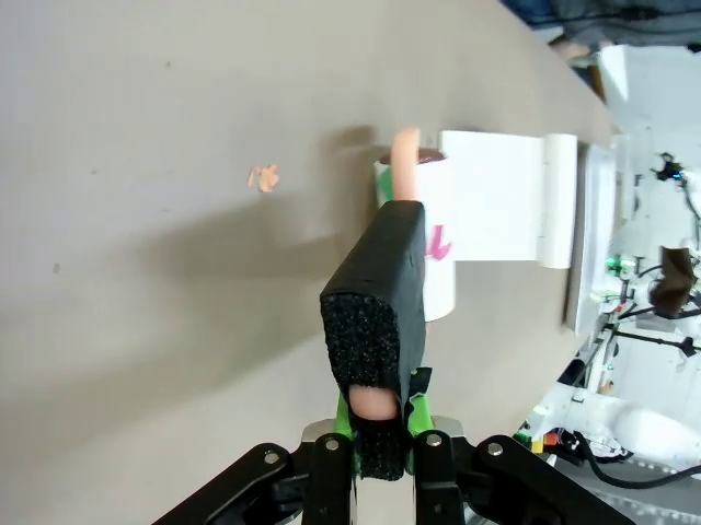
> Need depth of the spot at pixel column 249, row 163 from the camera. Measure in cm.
It's roughly 18.5 centimeters from the lens.
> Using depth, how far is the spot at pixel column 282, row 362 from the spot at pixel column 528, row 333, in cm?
Approximately 41.0 centimeters.
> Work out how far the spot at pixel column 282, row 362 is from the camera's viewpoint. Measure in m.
The spot at pixel column 282, row 362 sits about 0.219 meters away.
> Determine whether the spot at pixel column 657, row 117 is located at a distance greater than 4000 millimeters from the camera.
No
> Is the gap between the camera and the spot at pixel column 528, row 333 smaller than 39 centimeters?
No
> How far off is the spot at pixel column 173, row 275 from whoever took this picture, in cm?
It's 16.7 centimeters away.
